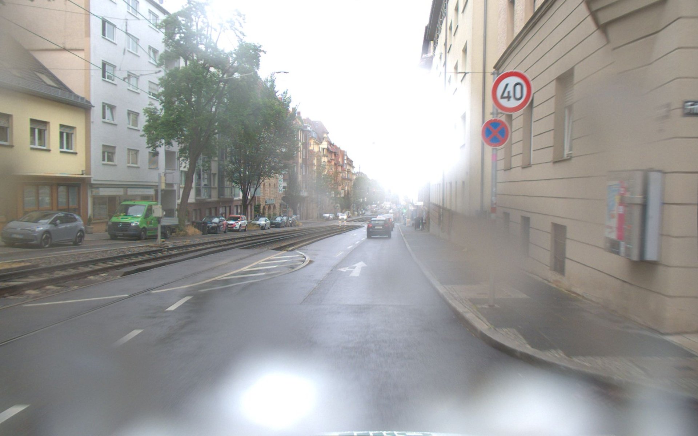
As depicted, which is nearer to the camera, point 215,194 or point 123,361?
point 123,361

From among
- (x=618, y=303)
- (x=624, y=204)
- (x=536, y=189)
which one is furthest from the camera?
(x=536, y=189)

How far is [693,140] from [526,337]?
2.83 metres

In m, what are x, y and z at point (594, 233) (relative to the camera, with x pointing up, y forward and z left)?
(-0.28, 9.40, -3.85)

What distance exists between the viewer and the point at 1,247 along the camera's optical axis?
2450 cm

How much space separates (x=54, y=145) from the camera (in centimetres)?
3413

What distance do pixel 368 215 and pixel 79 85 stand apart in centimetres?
2082

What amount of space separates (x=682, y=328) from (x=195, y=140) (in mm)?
40558

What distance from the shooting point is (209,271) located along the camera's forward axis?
14.6m

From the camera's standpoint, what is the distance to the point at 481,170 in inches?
926

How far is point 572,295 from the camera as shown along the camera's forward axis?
9358 millimetres

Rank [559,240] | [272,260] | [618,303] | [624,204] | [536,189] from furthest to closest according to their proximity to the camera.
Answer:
[272,260], [536,189], [559,240], [618,303], [624,204]

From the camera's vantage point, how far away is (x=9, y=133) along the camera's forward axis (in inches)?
1198

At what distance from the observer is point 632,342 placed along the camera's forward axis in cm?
634

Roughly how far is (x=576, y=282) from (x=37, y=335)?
8.35 meters

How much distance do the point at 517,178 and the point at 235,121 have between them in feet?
113

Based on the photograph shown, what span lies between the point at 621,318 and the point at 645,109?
259cm

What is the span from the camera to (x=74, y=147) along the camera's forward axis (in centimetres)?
3653

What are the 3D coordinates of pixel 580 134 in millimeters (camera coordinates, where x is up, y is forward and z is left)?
(1327, 10211, -3935)

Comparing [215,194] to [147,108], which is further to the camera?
[215,194]

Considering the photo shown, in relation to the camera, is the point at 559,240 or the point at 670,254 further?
the point at 559,240

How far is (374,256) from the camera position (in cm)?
2061

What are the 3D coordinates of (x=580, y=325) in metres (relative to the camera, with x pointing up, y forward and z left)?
(-1.28, 7.06, -2.71)
